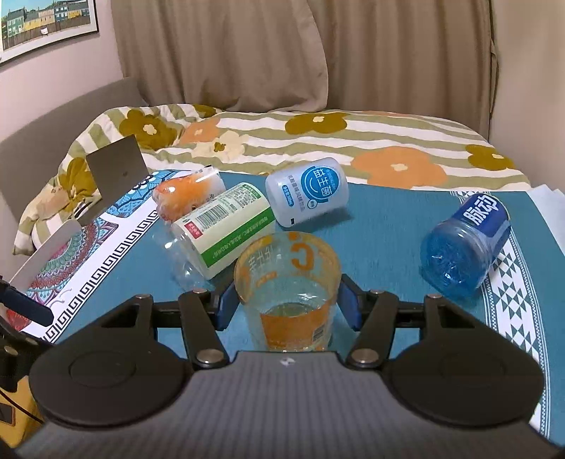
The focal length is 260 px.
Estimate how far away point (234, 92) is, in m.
1.443
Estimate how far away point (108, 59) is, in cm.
118.7
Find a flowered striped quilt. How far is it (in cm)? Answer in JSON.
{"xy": [318, 137], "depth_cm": 93.0}
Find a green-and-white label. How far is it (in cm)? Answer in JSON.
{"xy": [219, 233], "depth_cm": 21.5}
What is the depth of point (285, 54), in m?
1.128
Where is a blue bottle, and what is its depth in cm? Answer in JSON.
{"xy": [463, 243], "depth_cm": 16.4}
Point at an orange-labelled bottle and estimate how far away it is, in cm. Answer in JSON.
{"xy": [187, 194], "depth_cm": 28.4}
